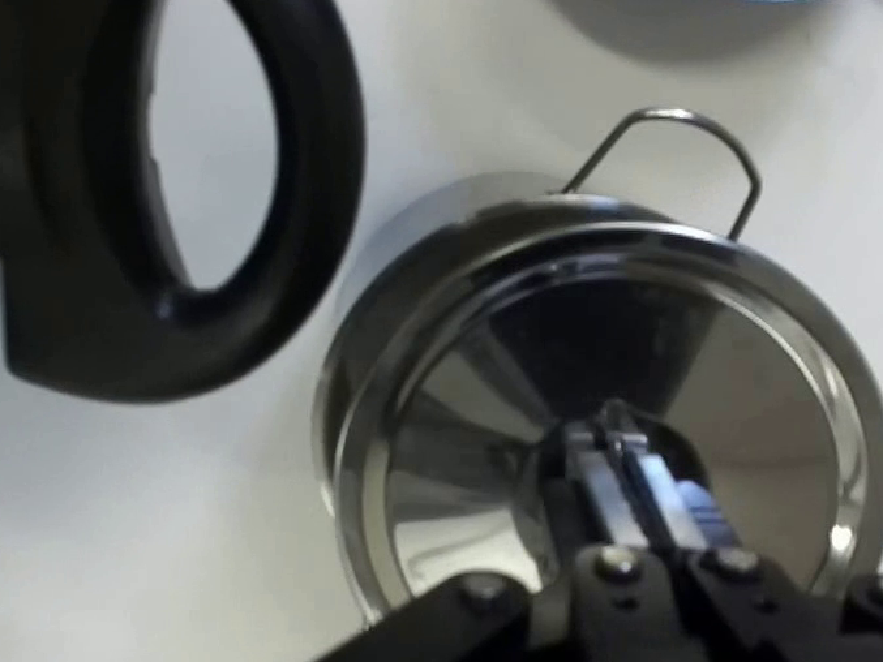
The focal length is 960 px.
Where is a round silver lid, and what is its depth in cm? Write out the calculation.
Pixel: (639, 316)
Edges: (341, 423), (879, 397)
Span in pixels = sqrt((879 - 341)^2 + (423 - 397)^2) = 539 px
Actual span: about 10.6 cm
Distance from the camera = focal length * actual span / span in pixels = 960 * 10.6 / 539 = 18.9 cm
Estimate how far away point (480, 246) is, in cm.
18.7
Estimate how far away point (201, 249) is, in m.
0.24
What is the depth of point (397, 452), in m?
0.19
